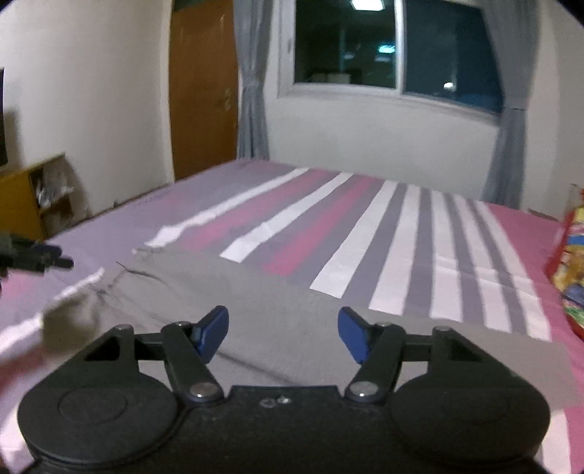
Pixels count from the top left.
Q: Tell me the distance from the viewpoint to the wooden door seen at x=204, y=91. In centimeters, please. Round it. Leave out the unit.
A: 190
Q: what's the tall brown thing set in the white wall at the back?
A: a wooden door
Q: Camera distance of the point at x=160, y=106? In centimeters, please. Round it. Leave out the unit.
A: 203
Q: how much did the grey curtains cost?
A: i can't tell what the curtains cost from a photo.
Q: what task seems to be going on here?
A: it looks like a bed with a striped cover is being made or tidied.
Q: Say which is nearer to the lens: the spot seen at x=256, y=303 or the point at x=183, y=86.
A: spot seen at x=256, y=303
Q: Would you say the point at x=293, y=366 is behind the point at x=461, y=202, depth-wise, from the camera's view? (Y/N)
A: N
